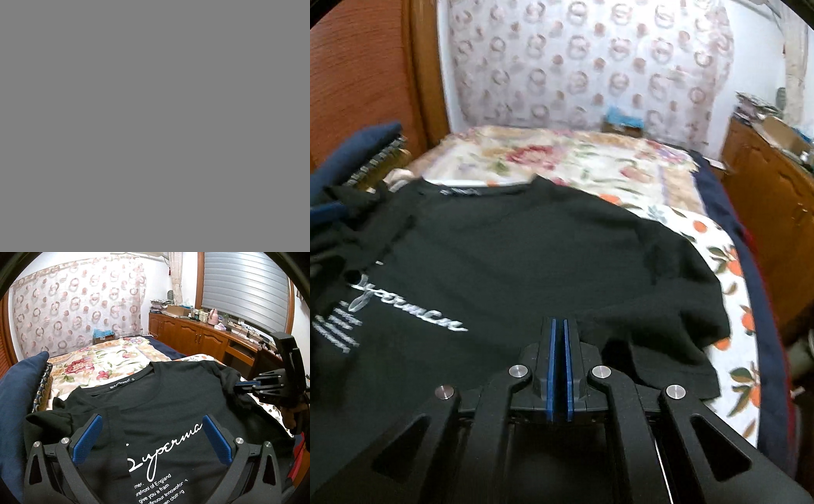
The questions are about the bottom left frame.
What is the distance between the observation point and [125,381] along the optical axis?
0.260 meters

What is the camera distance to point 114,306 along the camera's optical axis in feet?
4.836

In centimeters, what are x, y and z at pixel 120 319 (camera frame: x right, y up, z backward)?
(-49.4, 97.8, -164.1)

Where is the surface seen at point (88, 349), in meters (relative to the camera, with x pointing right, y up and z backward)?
(-0.603, 0.318, -0.994)

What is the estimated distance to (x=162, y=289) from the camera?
1706 millimetres

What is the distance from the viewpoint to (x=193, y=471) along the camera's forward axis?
124 mm

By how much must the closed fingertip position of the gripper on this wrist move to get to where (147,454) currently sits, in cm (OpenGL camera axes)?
(-0.7, -6.4, -1.2)

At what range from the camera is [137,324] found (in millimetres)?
1828

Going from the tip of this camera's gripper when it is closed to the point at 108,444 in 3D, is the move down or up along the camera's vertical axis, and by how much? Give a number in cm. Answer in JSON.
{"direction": "down", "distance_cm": 4.7}

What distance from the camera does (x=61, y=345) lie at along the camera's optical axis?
1.319 meters

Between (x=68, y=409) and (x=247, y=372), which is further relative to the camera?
(x=247, y=372)

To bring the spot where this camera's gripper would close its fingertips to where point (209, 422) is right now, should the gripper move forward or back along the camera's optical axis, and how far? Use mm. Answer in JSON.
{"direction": "back", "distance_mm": 41}

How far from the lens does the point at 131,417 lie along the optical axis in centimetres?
18.8

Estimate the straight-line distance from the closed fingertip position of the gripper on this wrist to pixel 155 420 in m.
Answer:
0.066

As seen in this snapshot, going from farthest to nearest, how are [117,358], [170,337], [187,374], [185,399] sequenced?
[170,337]
[117,358]
[187,374]
[185,399]

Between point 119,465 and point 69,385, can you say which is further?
point 69,385

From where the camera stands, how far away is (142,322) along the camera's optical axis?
75.39 inches

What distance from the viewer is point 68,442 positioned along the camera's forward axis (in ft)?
0.199

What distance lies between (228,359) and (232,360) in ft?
0.480

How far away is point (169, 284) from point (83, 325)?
65.51 inches

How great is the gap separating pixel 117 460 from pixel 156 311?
2.071 meters

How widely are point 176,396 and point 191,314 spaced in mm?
1678

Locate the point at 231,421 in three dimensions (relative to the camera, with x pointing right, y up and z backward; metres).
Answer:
(0.158, -0.078, -0.191)

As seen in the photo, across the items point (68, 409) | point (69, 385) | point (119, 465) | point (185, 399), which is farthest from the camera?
point (69, 385)

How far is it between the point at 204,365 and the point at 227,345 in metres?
0.967

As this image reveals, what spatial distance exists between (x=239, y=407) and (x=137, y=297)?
199.9 cm
